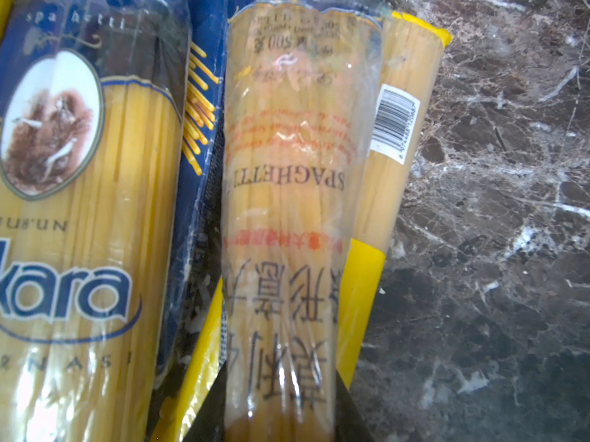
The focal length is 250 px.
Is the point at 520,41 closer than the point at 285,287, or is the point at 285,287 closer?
the point at 285,287

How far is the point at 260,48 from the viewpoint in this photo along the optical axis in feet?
0.316

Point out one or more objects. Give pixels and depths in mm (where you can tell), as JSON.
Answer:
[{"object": "yellow-ended pack", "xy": [398, 114], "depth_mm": 144}, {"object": "clear pack", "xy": [287, 171]}]

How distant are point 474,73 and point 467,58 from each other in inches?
0.46

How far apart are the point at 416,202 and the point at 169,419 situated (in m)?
0.173

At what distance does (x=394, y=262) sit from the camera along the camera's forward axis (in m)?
0.160

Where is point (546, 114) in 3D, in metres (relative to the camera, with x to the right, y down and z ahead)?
(0.175, -0.070, 0.193)

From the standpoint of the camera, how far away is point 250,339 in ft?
0.205

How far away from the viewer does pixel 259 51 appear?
0.315 feet

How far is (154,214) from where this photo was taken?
0.095 metres

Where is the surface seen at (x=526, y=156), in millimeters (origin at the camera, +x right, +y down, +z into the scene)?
(156, -41, 185)

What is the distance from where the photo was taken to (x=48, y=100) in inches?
3.44

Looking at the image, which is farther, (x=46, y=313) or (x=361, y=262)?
(x=361, y=262)

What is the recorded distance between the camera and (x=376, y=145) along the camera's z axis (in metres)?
0.139

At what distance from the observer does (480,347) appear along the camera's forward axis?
15.9cm

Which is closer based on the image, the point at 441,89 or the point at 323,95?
the point at 323,95

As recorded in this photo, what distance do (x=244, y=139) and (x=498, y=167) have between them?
182 mm

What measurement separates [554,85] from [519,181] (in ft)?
0.251
